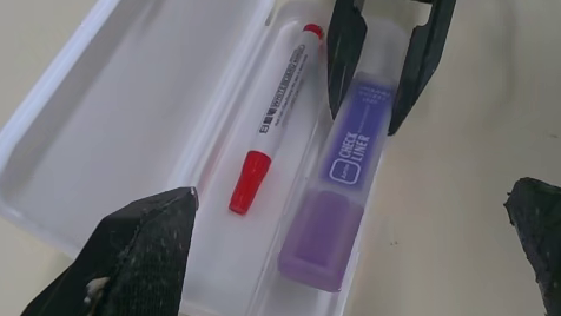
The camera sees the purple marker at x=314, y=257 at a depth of 19.8 cm.
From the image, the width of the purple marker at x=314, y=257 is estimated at 2.6 cm.
